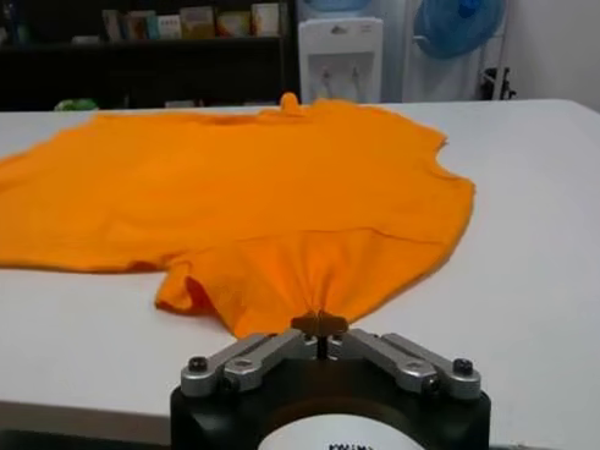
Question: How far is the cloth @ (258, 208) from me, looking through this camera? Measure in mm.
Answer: approximately 354 millimetres

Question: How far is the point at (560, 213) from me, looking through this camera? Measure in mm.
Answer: approximately 325 millimetres

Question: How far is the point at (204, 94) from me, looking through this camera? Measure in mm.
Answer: approximately 1929 millimetres

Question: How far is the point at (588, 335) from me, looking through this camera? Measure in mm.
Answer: approximately 212 millimetres

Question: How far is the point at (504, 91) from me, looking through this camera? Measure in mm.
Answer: approximately 1682 millimetres

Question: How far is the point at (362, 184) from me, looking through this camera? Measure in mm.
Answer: approximately 385 millimetres

